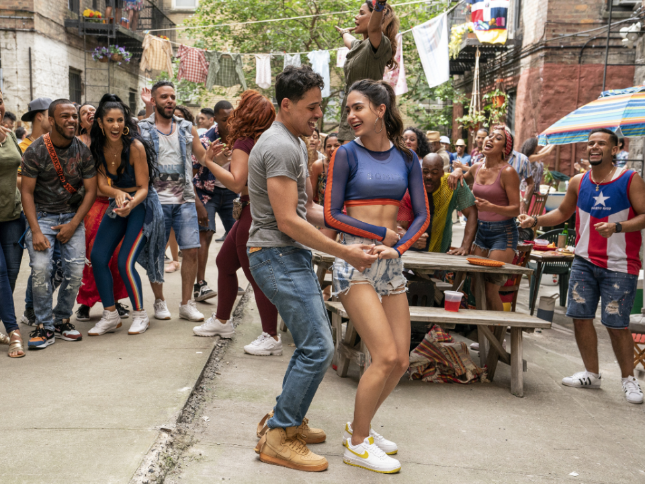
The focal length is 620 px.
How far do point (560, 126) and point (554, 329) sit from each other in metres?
2.26

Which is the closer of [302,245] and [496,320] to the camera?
[302,245]

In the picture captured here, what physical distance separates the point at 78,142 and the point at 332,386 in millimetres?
2795

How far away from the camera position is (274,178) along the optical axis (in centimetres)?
297

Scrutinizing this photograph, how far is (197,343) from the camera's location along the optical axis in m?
4.99

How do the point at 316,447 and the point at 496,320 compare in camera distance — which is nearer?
the point at 316,447

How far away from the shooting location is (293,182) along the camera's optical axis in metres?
2.98

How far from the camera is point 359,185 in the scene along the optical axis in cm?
322

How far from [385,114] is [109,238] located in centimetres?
282

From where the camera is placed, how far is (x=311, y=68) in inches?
125

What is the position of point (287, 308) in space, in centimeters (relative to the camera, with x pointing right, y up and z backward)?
(-18, -33, -305)

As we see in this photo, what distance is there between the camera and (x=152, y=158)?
530 cm

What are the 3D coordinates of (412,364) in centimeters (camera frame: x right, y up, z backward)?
(71, -97, -484)

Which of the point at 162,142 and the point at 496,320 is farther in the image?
the point at 162,142

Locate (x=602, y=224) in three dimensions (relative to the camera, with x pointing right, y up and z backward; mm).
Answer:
(2110, 129, -4643)

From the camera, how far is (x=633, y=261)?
4.74 metres

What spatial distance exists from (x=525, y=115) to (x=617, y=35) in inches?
104

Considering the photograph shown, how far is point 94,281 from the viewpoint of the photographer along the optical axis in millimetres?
5595

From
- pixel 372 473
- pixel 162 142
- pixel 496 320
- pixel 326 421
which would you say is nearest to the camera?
pixel 372 473

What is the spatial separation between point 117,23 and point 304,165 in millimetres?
17840

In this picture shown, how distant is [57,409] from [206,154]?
2092 mm

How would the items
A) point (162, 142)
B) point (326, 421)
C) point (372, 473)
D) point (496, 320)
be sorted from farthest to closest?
point (162, 142) > point (496, 320) > point (326, 421) > point (372, 473)

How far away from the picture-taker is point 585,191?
4987 mm
